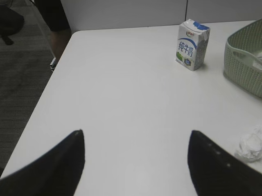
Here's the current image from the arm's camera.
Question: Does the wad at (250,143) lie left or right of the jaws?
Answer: right

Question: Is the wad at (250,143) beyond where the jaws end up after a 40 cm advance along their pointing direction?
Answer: No

